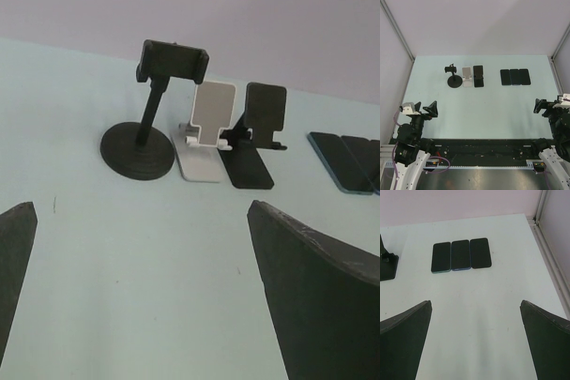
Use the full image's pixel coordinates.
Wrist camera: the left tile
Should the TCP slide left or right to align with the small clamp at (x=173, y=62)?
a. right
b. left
a
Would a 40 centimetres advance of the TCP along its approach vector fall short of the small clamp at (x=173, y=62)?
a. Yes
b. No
b
